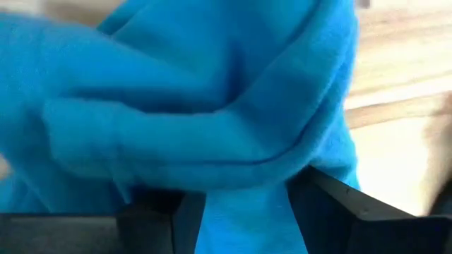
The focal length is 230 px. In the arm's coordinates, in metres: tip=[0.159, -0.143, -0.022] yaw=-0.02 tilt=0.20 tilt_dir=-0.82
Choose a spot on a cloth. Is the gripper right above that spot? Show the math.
Cloth: at (244, 212)
Spot straight below the gripper: (248, 169)
Offset right in the image ≈ -0.005 m
Offset up in the image ≈ -0.011 m
Image right, in the arm's axes = (cos(yaw), sin(yaw)) = (cos(-0.02), sin(-0.02)) = (1.000, -0.020)
Image up, in the arm's axes = (-sin(yaw), cos(yaw)) = (0.020, 1.000)
Move = offset right * image right + offset up * image up = -0.005 * (1.000, -0.020) + (-0.011) * (0.020, 1.000) = (-0.005, -0.011) m
Goal = tip + move = (0.159, -0.143) + (-0.005, -0.011) = (0.154, -0.154) m
Distance to move = sqrt((-0.005)^2 + (-0.011)^2) = 0.012 m
Lined up (within 0.02 m)? 0.012 < 0.02, so yes
